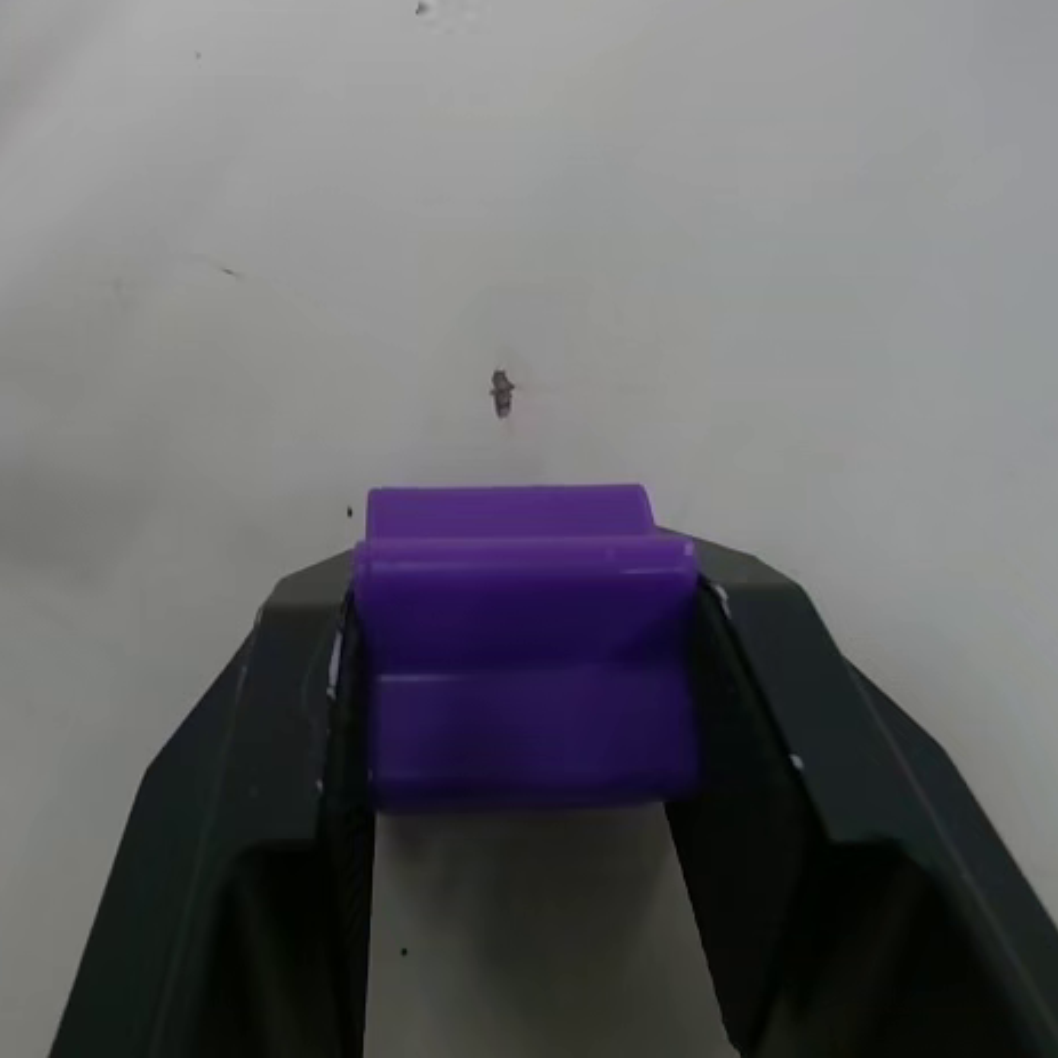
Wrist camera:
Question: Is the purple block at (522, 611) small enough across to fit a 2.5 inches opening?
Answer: yes

